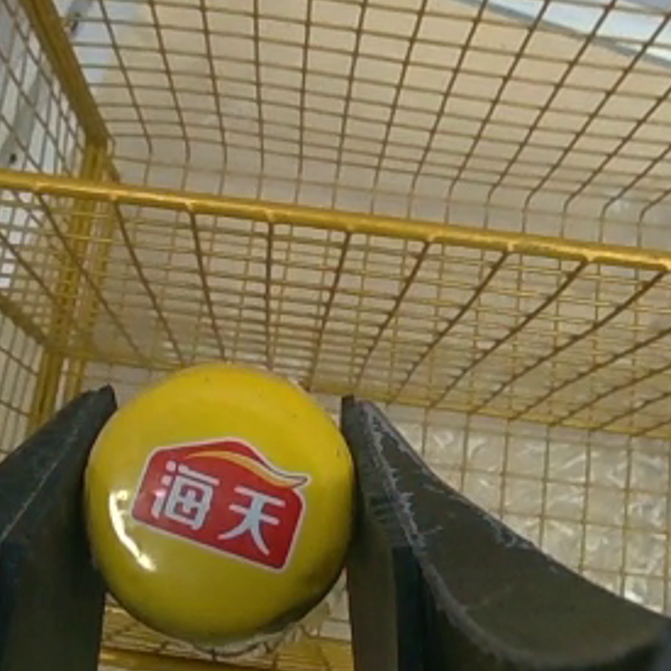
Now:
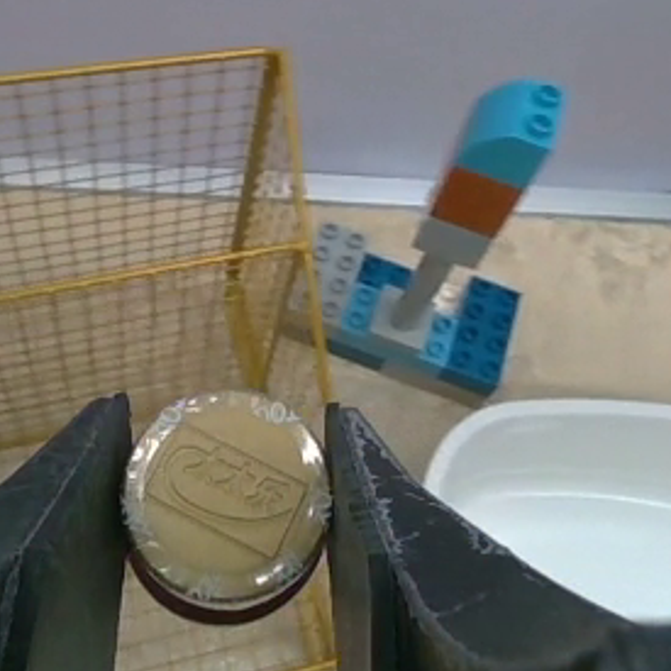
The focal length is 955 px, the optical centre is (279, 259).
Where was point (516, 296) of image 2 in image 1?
out of view
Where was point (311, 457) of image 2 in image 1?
moved
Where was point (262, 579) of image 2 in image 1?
moved
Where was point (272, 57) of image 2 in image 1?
out of view
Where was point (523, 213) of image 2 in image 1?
out of view
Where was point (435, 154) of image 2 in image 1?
out of view
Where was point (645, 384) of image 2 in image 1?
out of view
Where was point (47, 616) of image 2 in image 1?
on the gripper
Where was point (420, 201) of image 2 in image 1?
out of view
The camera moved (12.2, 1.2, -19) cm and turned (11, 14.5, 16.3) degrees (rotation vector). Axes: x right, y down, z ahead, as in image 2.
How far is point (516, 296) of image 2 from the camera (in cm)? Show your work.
Match in image 1: out of view, so can't triangulate
Estimated depth ≈ 56.0 cm
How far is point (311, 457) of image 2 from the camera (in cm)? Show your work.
Match in image 1: it moved, so can't triangulate
Estimated depth ≈ 12.6 cm
